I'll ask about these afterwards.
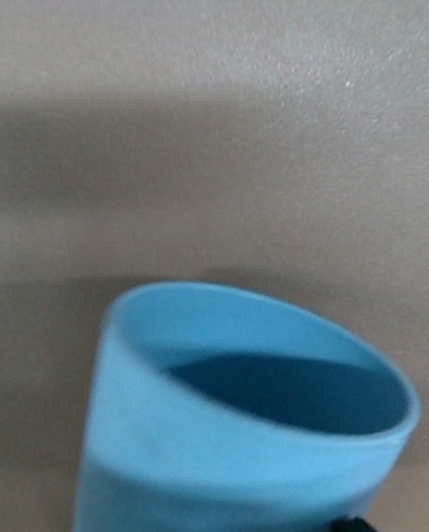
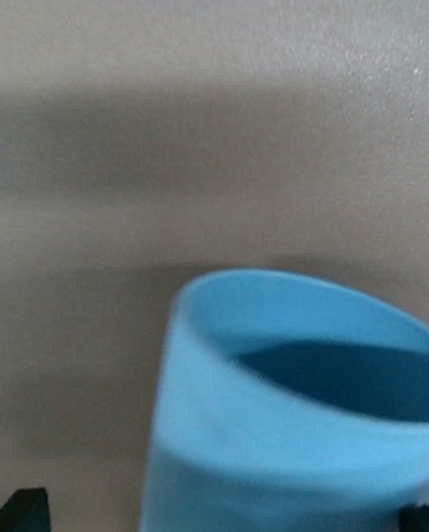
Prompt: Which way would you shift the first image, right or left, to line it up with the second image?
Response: Right.

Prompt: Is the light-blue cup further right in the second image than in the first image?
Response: Yes.

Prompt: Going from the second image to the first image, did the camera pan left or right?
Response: Right.

